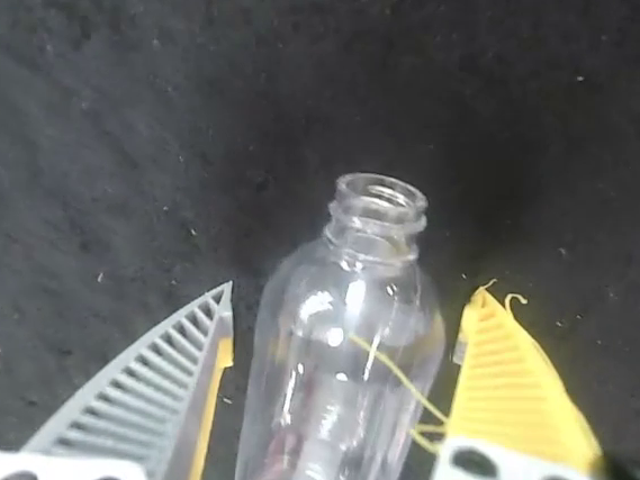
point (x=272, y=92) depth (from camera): 4.3 inches.
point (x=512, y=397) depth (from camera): 3.8 inches.
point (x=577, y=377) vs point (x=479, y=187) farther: Point (x=577, y=377).
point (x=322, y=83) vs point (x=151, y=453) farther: Point (x=322, y=83).
